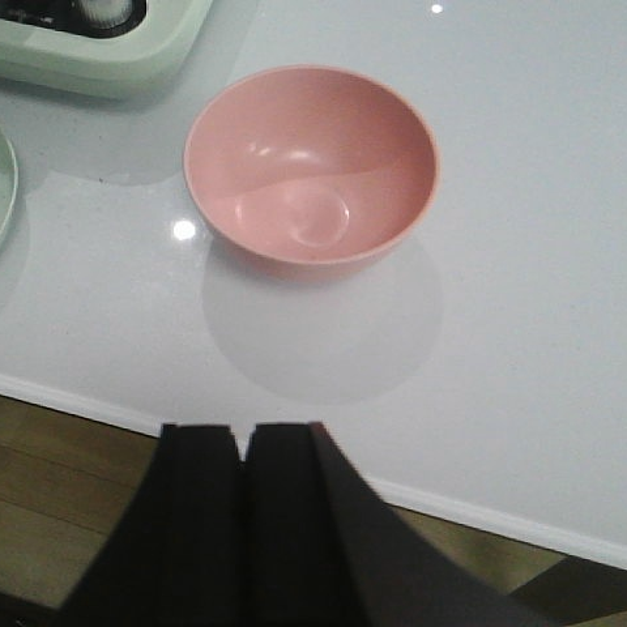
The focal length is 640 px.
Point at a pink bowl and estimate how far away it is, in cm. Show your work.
Position in the image: (308, 162)
Edges: (221, 93), (399, 239)
Size in the image = √((399 − 221)² + (239 − 93)²) = 230 px
Real size ≈ 12.8 cm
Distance from the camera = focal length × real size / size in the image = 640 × 12.8 / 230 = 35.6 cm
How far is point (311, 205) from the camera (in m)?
0.38
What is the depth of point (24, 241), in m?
0.39
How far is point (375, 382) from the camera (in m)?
0.34
